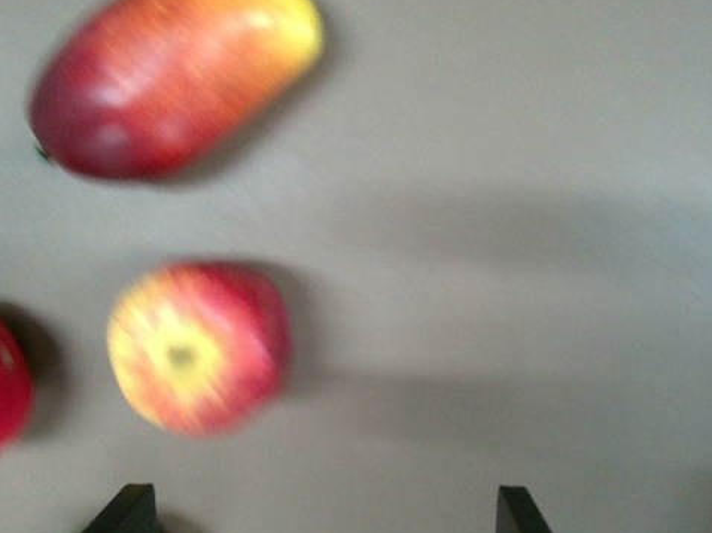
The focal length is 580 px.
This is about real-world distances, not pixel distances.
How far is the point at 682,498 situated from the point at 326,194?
0.748 feet

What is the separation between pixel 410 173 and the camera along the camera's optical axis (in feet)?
0.868

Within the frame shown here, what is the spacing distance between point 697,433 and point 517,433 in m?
0.087

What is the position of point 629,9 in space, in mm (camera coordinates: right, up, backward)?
(118, 111, -253)

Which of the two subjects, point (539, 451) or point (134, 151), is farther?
point (539, 451)

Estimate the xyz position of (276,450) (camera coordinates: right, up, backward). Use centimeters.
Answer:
(-3.9, -9.1, -28.1)

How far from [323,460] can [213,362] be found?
0.096 m

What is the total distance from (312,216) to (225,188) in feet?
0.138

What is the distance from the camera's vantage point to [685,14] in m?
0.252

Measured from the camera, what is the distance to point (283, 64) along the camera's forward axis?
0.748ft

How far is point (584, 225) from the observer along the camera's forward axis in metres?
0.263

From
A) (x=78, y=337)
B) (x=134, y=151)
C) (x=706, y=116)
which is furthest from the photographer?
(x=78, y=337)

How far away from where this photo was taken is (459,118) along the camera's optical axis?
261 millimetres

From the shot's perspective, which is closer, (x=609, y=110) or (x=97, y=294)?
(x=609, y=110)

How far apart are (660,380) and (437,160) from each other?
14.9 cm

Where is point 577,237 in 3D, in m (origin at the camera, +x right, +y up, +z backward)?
(0.101, 0.013, -0.264)

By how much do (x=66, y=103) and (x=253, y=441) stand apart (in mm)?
170

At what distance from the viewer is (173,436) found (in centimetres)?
28.4

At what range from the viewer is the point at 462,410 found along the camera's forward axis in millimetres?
274

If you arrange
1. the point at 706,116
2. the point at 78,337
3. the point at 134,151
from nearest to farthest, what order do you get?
1. the point at 134,151
2. the point at 706,116
3. the point at 78,337

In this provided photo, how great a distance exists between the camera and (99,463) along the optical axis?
0.288 metres

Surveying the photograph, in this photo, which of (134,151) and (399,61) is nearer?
(134,151)

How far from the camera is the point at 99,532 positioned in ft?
0.396
